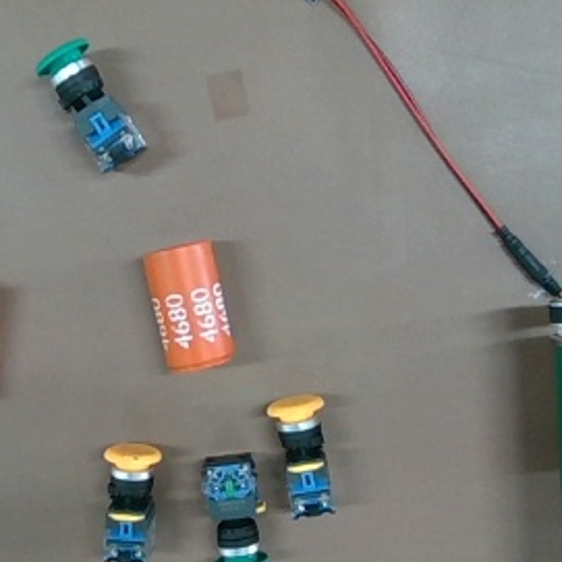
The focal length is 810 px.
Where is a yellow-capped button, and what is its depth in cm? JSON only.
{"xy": [133, 457], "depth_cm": 53.7}
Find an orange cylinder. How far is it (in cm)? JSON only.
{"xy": [179, 274], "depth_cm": 50.7}
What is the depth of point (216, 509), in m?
0.543
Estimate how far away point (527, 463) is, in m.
0.562
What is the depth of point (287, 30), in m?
0.520
